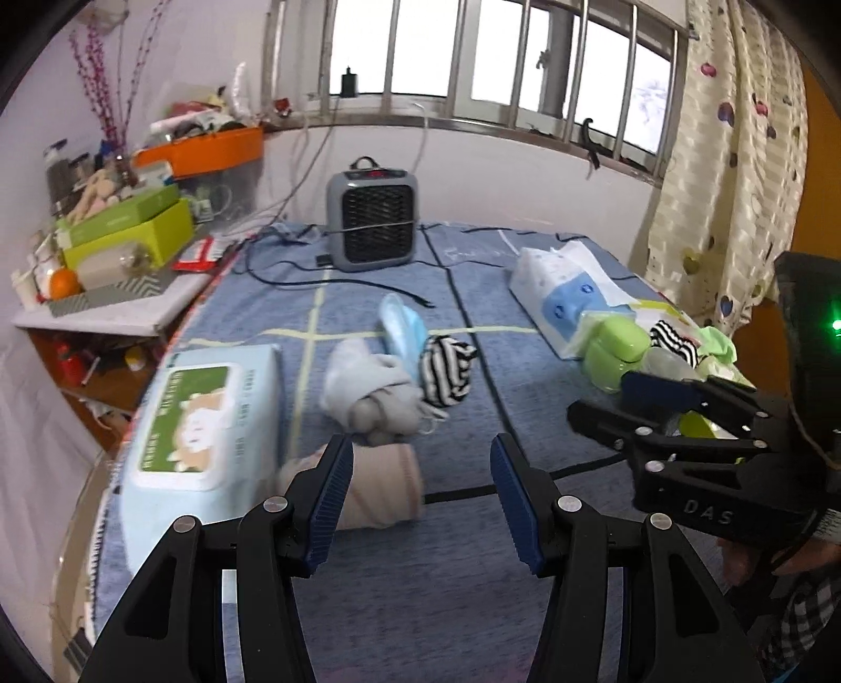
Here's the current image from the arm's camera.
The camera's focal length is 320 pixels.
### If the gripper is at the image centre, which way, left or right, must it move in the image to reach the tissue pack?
Right.

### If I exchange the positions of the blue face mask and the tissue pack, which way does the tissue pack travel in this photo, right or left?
Left.

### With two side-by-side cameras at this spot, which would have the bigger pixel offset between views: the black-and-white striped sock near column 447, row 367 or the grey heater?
The black-and-white striped sock.

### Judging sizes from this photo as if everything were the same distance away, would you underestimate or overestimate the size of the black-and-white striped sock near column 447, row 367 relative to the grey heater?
Overestimate.

